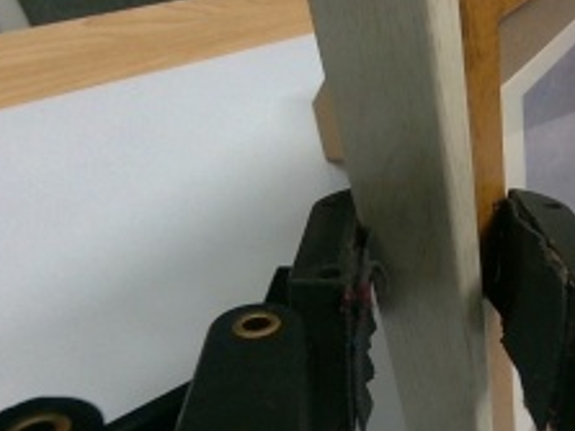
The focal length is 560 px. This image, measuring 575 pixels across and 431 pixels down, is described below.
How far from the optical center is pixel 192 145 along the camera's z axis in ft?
0.976

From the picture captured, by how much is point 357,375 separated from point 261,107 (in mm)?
258

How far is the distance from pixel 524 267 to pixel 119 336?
17.9 centimetres

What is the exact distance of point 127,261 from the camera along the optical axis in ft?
0.820

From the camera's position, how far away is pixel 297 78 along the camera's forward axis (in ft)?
1.120

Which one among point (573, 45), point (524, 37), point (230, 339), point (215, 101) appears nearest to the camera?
point (230, 339)

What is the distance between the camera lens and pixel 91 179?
0.917ft

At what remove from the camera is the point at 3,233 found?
257 mm

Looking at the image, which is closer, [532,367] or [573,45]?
[532,367]

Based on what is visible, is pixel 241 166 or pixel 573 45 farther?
pixel 241 166

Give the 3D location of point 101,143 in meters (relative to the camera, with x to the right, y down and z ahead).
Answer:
(-0.089, -0.036, 0.296)

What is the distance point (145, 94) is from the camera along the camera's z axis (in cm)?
32.3

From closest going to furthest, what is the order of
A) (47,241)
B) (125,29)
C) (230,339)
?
(230,339), (47,241), (125,29)

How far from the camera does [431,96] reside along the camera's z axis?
74mm

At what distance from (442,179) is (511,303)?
0.026 metres

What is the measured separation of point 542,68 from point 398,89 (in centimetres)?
4.9

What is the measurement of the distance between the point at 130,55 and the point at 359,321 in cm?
33.6

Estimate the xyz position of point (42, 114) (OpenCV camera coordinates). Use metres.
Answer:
(-0.121, -0.051, 0.307)

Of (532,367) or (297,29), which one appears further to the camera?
(297,29)

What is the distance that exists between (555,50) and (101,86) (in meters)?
0.265

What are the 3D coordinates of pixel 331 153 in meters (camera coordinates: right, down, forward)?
(0.024, -0.032, 0.295)

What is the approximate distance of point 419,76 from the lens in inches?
2.91

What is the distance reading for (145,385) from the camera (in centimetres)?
21.5
